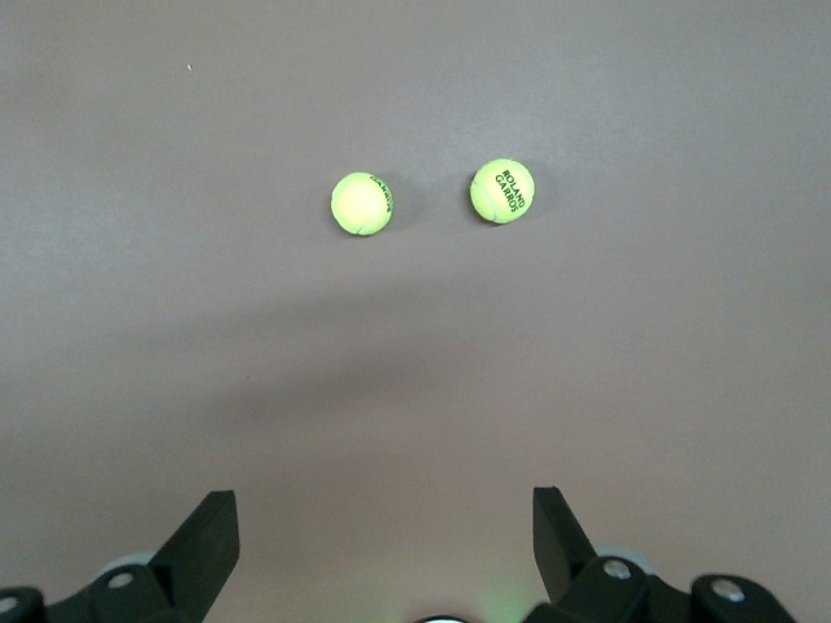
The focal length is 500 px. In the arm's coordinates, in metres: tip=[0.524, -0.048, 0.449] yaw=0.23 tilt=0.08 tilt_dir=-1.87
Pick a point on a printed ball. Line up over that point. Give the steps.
Printed ball: pixel (504, 190)
Going straight down, the gripper lands at: (421, 293)
Error right in the picture ≈ 0.089 m
Error up in the picture ≈ 0.119 m
Picture right, in the arm's axes = (cos(yaw), sin(yaw)) = (cos(0.23), sin(0.23)) = (0.974, 0.228)
Picture up, in the arm's axes = (-sin(yaw), cos(yaw)) = (-0.228, 0.974)
Move = error right · picture right + error up · picture up = 0.089 · (0.974, 0.228) + 0.119 · (-0.228, 0.974) = (0.060, 0.136) m
Goal = tip + move = (0.524, -0.048) + (0.060, 0.136) = (0.584, 0.088) m
Length of the move = √(0.060² + 0.136²) = 0.149 m
Already lined up (within 0.02 m)? 0.149 ≥ 0.02, so no
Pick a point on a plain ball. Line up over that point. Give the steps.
Plain ball: pixel (362, 204)
Going straight down, the gripper lands at: (421, 293)
Error right in the picture ≈ -0.060 m
Error up in the picture ≈ 0.105 m
Picture right, in the arm's axes = (cos(yaw), sin(yaw)) = (cos(0.23), sin(0.23)) = (0.974, 0.228)
Picture up, in the arm's axes = (-sin(yaw), cos(yaw)) = (-0.228, 0.974)
Move = error right · picture right + error up · picture up = -0.060 · (0.974, 0.228) + 0.105 · (-0.228, 0.974) = (-0.082, 0.089) m
Goal = tip + move = (0.524, -0.048) + (-0.082, 0.089) = (0.442, 0.041) m
Length of the move = √((-0.082)² + 0.089²) = 0.121 m
Already lined up (within 0.02 m)? 0.121 ≥ 0.02, so no
